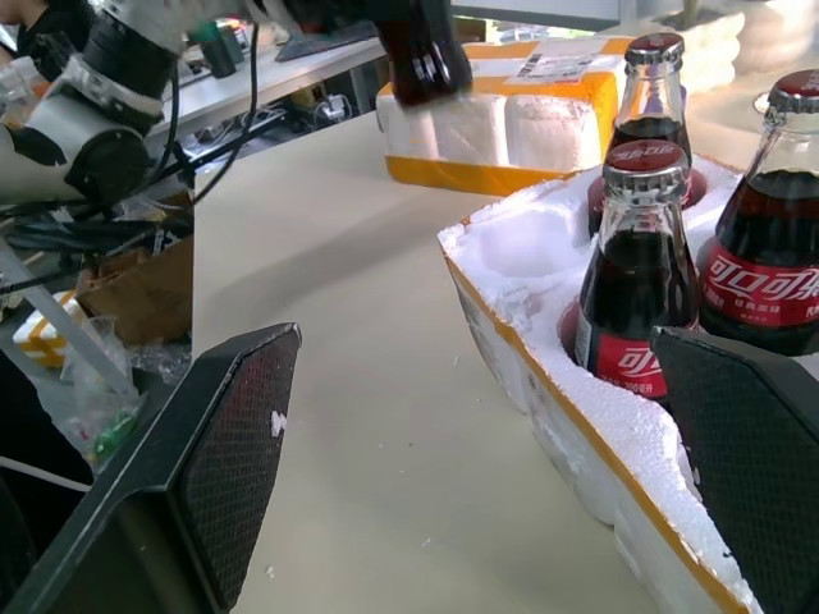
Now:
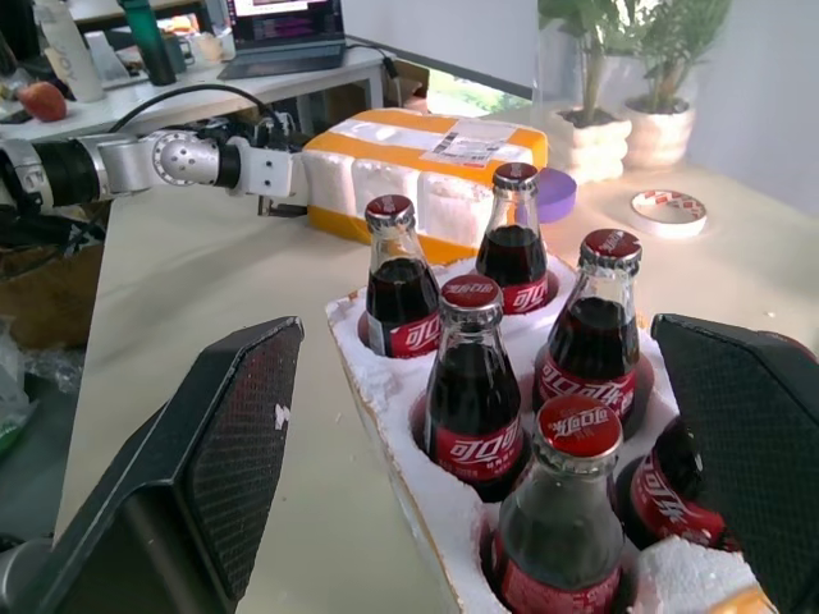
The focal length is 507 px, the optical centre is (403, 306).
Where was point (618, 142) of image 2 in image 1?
[729, 41]
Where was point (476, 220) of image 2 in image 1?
[576, 140]
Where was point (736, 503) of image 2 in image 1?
on the gripper
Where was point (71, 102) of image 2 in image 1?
hidden
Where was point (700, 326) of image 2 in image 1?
on the gripper
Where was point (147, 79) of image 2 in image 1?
[210, 74]
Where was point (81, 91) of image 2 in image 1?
hidden
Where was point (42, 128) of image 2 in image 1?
hidden
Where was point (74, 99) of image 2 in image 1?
hidden
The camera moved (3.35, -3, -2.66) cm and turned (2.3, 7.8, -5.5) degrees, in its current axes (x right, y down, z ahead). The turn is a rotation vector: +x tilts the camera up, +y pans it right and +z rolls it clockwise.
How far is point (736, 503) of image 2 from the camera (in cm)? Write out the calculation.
Match in image 1: it moves with the camera, so can't triangulate
Estimated depth ≈ 7.5 cm
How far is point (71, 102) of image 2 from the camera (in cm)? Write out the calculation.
Match in image 1: hidden, so can't triangulate
Estimated depth ≈ 126.1 cm
